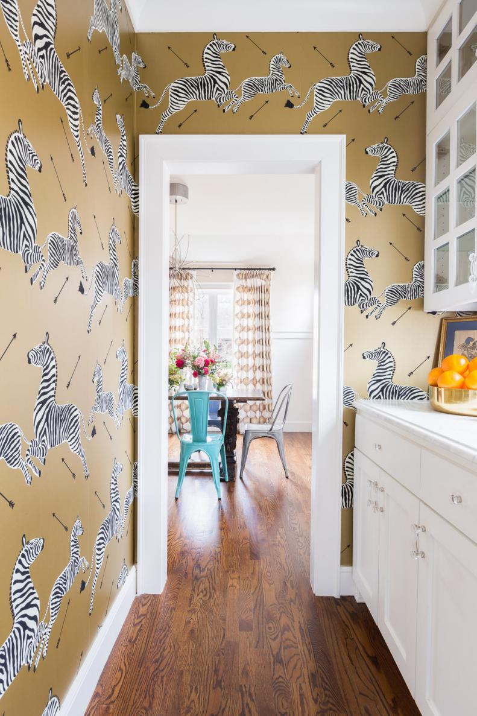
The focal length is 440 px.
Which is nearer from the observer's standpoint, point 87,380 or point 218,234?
point 87,380

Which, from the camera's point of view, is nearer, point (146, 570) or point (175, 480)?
point (146, 570)

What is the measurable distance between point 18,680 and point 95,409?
791mm

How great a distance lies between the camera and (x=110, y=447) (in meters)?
1.76

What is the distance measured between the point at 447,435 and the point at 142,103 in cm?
200

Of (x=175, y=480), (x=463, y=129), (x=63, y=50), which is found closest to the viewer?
(x=63, y=50)

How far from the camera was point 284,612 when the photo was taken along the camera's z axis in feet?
6.54

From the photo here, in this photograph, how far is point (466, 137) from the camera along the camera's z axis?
167 cm

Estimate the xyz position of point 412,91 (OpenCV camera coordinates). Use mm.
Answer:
(829, -1272, 2100)

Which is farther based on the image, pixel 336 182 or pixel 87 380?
pixel 336 182

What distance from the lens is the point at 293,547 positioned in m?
2.64

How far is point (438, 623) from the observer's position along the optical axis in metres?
1.17

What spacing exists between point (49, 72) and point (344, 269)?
4.66 feet

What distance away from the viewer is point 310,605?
2.05m

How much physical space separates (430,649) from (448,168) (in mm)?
1749

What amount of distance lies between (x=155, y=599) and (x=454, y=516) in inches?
61.0

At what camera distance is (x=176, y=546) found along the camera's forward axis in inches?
104

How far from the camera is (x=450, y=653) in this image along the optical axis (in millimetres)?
1093

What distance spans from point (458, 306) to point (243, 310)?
4.49 metres

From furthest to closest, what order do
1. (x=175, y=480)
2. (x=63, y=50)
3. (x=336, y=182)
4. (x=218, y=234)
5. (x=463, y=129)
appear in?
(x=218, y=234)
(x=175, y=480)
(x=336, y=182)
(x=463, y=129)
(x=63, y=50)

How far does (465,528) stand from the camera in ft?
3.42

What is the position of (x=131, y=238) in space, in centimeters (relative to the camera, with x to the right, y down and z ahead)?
(-51, -57, 210)

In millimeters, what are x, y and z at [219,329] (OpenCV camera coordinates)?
(-275, -417, 6473)
